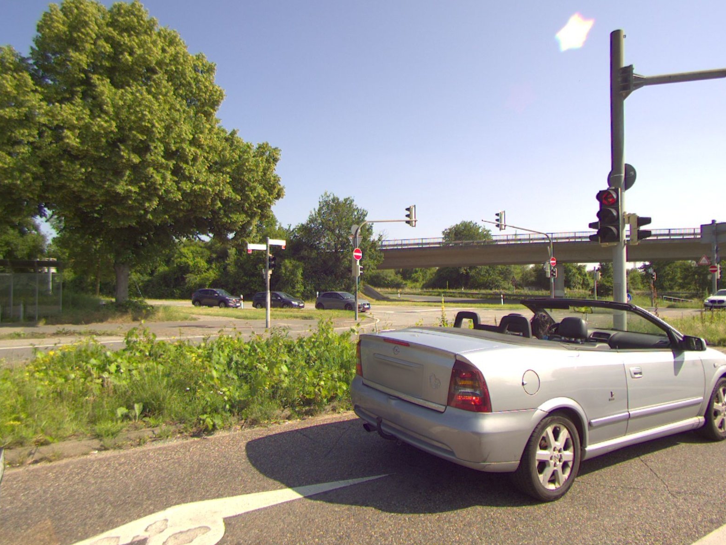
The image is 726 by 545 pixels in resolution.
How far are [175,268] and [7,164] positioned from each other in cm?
4010

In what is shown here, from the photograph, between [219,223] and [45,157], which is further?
[219,223]

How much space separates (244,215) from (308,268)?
30406 millimetres

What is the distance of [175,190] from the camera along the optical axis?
18064mm

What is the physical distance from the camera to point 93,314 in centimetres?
1921

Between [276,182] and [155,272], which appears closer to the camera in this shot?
[276,182]

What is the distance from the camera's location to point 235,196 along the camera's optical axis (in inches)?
794

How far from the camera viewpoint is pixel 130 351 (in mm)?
6197

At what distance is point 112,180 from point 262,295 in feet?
23.1

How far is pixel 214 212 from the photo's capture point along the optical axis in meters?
20.1

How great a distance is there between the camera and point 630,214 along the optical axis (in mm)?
10006

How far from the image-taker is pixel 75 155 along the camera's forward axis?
1971cm

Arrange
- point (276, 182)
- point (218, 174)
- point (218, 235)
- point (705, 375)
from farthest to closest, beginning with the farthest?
1. point (218, 235)
2. point (276, 182)
3. point (218, 174)
4. point (705, 375)

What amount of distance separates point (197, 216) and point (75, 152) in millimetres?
6026

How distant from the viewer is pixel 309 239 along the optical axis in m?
50.4

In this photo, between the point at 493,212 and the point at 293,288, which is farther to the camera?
the point at 293,288

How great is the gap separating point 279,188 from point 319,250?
31620 millimetres

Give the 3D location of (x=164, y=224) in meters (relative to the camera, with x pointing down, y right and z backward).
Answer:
(-2.23, -9.69, -21.58)

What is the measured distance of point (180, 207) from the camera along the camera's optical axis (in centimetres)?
1907

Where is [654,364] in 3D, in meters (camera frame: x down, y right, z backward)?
(0.76, 2.49, -4.08)

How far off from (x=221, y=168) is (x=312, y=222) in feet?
97.8

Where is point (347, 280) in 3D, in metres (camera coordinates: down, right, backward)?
(0.82, -1.89, -51.82)

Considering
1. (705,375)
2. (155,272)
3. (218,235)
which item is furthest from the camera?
(155,272)
